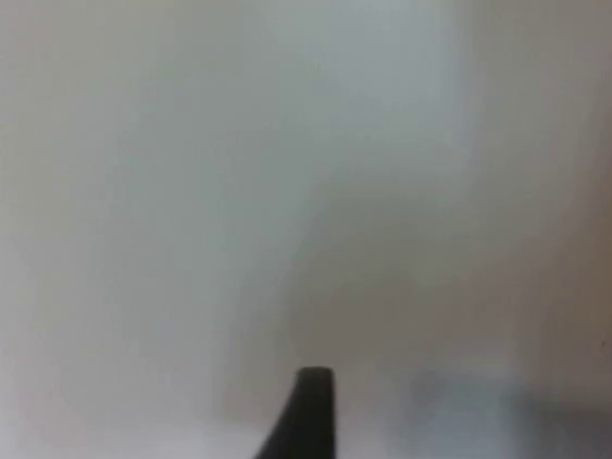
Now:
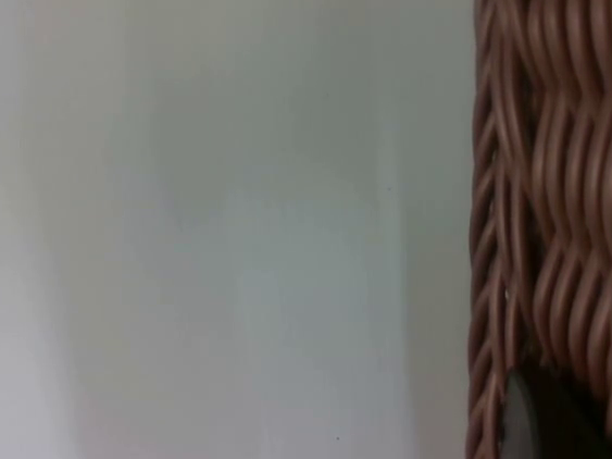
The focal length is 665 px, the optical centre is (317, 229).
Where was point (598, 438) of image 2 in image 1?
on the gripper
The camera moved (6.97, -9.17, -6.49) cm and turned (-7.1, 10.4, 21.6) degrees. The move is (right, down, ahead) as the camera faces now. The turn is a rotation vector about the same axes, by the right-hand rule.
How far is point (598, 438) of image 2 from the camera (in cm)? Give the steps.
Match in image 1: it moves with the camera, so can't triangulate
Depth by eye ≈ 11.3 cm
